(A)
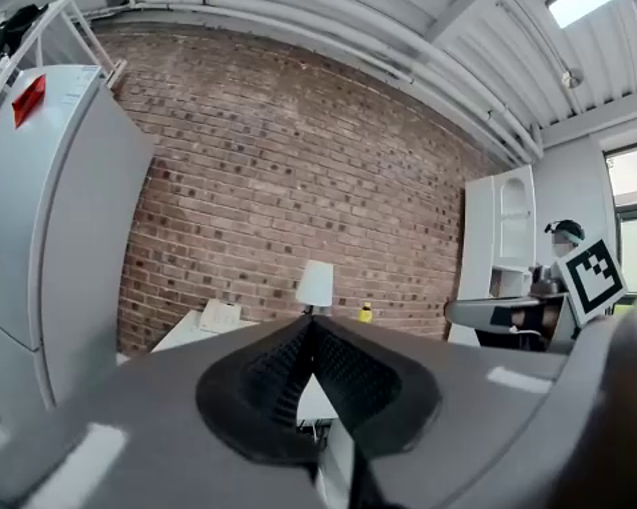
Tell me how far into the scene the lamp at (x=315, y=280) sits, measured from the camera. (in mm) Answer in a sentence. The lamp at (x=315, y=280) lies at roughly 840 millimetres from the camera.
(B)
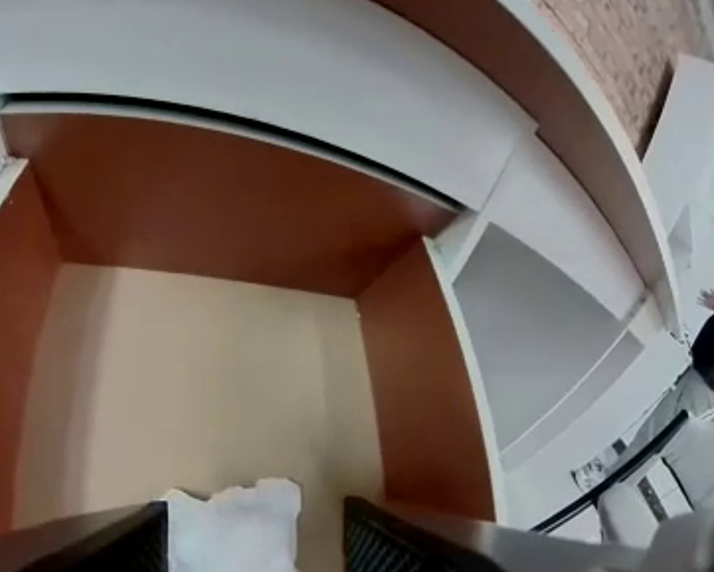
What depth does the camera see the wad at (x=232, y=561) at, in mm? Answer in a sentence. The wad at (x=232, y=561) has a depth from the camera of 115 millimetres.
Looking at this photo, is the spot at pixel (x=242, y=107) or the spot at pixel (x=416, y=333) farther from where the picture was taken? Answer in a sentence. For the spot at pixel (x=242, y=107) versus the spot at pixel (x=416, y=333), the deeper object is the spot at pixel (x=416, y=333).
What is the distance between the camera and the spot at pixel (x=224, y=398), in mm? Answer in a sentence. The z-distance from the camera to the spot at pixel (x=224, y=398) is 186 millimetres.
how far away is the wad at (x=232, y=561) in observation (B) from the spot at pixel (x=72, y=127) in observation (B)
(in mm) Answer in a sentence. The real-world distance between the spot at pixel (x=72, y=127) in observation (B) and the wad at (x=232, y=561) in observation (B) is approximately 271 millimetres.
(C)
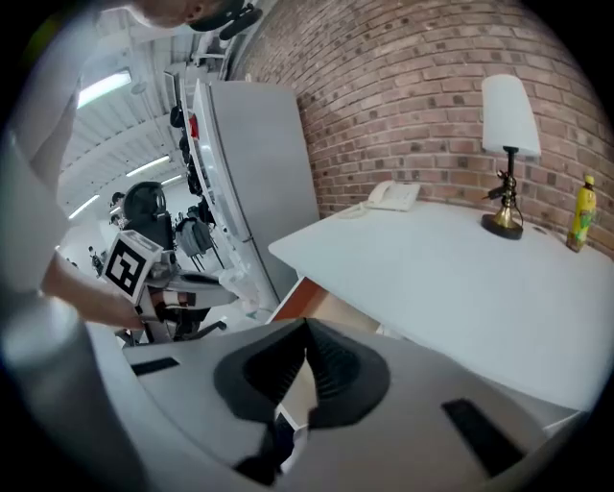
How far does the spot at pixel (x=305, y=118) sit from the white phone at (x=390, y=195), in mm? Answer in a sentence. The vector from the white phone at (x=390, y=195) to the spot at pixel (x=305, y=118) has a length of 759 millimetres.
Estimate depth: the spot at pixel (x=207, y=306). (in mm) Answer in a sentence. From the lens, the spot at pixel (x=207, y=306) is about 168 millimetres away.
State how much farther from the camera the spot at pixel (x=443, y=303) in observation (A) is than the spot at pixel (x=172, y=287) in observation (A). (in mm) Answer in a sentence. The spot at pixel (x=443, y=303) in observation (A) is farther from the camera than the spot at pixel (x=172, y=287) in observation (A) by 598 millimetres.
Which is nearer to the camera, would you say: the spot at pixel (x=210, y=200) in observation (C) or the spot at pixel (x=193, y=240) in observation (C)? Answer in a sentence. Of the spot at pixel (x=193, y=240) in observation (C) and the spot at pixel (x=210, y=200) in observation (C), the one nearer the lens is the spot at pixel (x=210, y=200) in observation (C).
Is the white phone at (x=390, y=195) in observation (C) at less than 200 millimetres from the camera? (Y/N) N
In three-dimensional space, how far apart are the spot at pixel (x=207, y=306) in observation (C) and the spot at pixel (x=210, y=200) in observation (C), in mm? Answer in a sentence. The straight-line distance between the spot at pixel (x=207, y=306) in observation (C) and the spot at pixel (x=210, y=200) in observation (C) is 1087 millimetres.
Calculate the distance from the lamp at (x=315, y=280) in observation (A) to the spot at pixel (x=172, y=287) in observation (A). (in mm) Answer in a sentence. Taking depth into account, the lamp at (x=315, y=280) in observation (A) and the spot at pixel (x=172, y=287) in observation (A) are 717 millimetres apart.
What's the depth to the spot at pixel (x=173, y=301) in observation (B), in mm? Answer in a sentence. The distance between the camera and the spot at pixel (x=173, y=301) in observation (B) comes out to 209 millimetres.
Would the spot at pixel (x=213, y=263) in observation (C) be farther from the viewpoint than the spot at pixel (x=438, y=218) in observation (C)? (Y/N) Y
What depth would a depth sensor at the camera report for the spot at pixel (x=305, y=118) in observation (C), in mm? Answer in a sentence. The image puts the spot at pixel (x=305, y=118) in observation (C) at a depth of 753 millimetres.
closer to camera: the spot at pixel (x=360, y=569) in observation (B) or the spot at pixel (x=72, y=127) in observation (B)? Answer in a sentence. When the spot at pixel (x=360, y=569) in observation (B) and the spot at pixel (x=72, y=127) in observation (B) are compared by distance to the camera, the closer is the spot at pixel (x=360, y=569) in observation (B).
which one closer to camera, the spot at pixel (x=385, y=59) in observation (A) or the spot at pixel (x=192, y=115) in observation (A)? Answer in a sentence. Comparing the spot at pixel (x=385, y=59) in observation (A) with the spot at pixel (x=192, y=115) in observation (A), the nearer to the camera is the spot at pixel (x=192, y=115) in observation (A).
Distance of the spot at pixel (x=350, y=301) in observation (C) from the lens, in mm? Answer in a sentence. Looking through the camera, the spot at pixel (x=350, y=301) in observation (C) is about 195 millimetres away.
